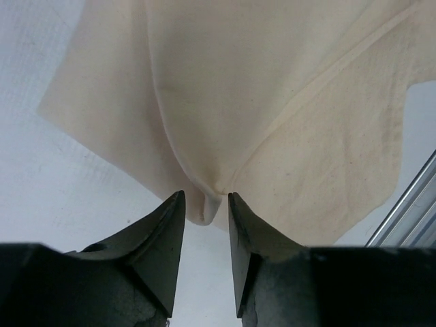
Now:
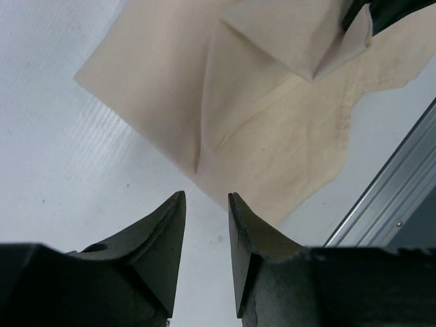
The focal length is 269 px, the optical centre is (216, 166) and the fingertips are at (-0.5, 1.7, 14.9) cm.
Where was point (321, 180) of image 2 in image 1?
[367, 208]
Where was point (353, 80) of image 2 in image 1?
[404, 70]
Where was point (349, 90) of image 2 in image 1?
[400, 86]
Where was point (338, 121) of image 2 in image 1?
[386, 129]
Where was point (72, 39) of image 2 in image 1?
[27, 58]
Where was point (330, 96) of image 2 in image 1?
[372, 95]
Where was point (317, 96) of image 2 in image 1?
[355, 97]
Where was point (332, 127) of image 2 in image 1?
[378, 139]
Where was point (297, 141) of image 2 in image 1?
[331, 160]
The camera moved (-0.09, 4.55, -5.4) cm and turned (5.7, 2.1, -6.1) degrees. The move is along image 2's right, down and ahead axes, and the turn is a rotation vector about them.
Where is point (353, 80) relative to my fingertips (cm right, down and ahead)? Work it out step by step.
In image 1: (404, 70)
Lens distortion: small
With the camera's turn undone = (404, 70) rotated by (-5.7, -2.1, 6.1) degrees = (392, 120)
Shift in y = 120 - 80 = 40 px
Pixels from centre = 120 - 166 = -46 px
Depth = (focal length * move down - pixels from centre * move ahead) / shift = (269 * 4.55 - (-46) * (-5.4)) / 40 = (1223.95 - 248.4) / 40 = 975.55 / 40 = 24.4 cm
Right of the camera ~ 12.6 cm
Down from the camera ~ -7.9 cm
Offset = (right, down, depth) - fingertips = (12.6, -7.9, 24.4) - (-0.5, 1.7, 14.9) = (13.1, -9.6, 9.5) cm
If I closed now, would that point be between the fingertips? no
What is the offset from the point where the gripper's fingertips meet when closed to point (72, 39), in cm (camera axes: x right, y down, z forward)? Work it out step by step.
In image 1: (27, 58)
Lens distortion: small
With the camera's turn undone = (27, 58) rotated by (-5.7, -2.1, 6.1) degrees = (31, 66)
Shift in x = 31 - 72 = -41 px
Pixels from centre = 31 - 216 = -185 px
Depth = (focal length * move right - pixels from centre * move ahead) / shift = (269 * (-0.09) - (-185) * (-5.4)) / (-41) = (-24.21 - 999) / (-41) = -1023.21 / (-41) = 25.0 cm
Right of the camera ~ -13.6 cm
Down from the camera ~ -12.0 cm
Offset = (right, down, depth) - fingertips = (-13.6, -12.0, 25.0) - (-0.5, 1.7, 14.9) = (-13.1, -13.7, 10.1) cm
If I closed now, would that point be between the fingertips? no
